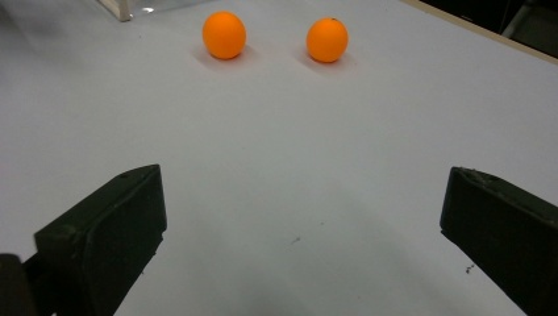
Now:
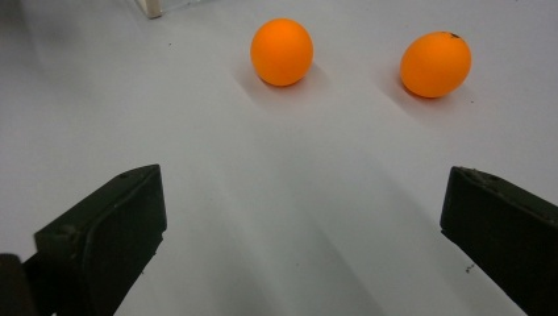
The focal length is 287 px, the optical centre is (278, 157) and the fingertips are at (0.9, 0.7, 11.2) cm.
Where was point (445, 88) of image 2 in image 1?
[336, 54]
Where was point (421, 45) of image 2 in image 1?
[316, 26]
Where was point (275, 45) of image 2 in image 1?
[220, 29]
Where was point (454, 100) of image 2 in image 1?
[344, 63]
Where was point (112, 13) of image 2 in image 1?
[91, 19]
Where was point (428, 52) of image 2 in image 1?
[320, 30]
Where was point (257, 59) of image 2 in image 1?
[208, 40]
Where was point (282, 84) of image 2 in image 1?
[228, 57]
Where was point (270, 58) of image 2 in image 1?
[217, 38]
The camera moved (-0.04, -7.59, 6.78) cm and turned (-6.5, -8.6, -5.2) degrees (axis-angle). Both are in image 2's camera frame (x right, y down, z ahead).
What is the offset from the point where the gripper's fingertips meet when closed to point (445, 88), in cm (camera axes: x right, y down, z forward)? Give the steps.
In image 1: (336, 54)
Lens distortion: small
Without the rotation = (336, 54) rotated by (6.5, 8.6, 5.2) degrees = (399, 18)
Disparity in y = 18 − 88 = -70 px
Pixels from centre = 18 − 157 = -139 px
Depth = (focal length × move down − pixels from centre × move ahead) / disparity = (287 × (-7.59) − (-139) × 6.78) / (-70) = (-2178.33 − (-942.42)) / (-70) = -1235.91 / (-70) = 17.7 cm
Right of the camera = (x − centre x) × depth / focal length = (445 − 278) × 17.7 / 287 = 10.3 cm
Down from the camera = (y − centre y) × depth / focal length = (88 − 157) × 17.7 / 287 = -4.3 cm
From the fingertips = (right, down, depth) − fingertips = (10.3, -4.3, 17.7) − (0.9, 0.7, 11.2) = (9.4, -5.0, 6.5) cm
Between the fingers? no
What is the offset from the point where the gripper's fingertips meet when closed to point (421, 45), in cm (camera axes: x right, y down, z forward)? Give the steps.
In image 1: (316, 26)
Lens distortion: small
Without the rotation = (316, 26) rotated by (6.5, 8.6, 5.2) degrees = (380, -15)
Disparity in y = -15 − 45 = -60 px
Pixels from centre = -15 − 157 = -172 px
Depth = (focal length × move down − pixels from centre × move ahead) / disparity = (287 × (-7.59) − (-172) × 6.78) / (-60) = (-2178.33 − (-1166.16)) / (-60) = -1012.17 / (-60) = 16.9 cm
Right of the camera = (x − centre x) × depth / focal length = (421 − 278) × 16.9 / 287 = 8.4 cm
Down from the camera = (y − centre y) × depth / focal length = (45 − 157) × 16.9 / 287 = -6.6 cm
From the fingertips = (right, down, depth) − fingertips = (8.4, -6.6, 16.9) − (0.9, 0.7, 11.2) = (7.5, -7.3, 5.7) cm
Between the fingers? no
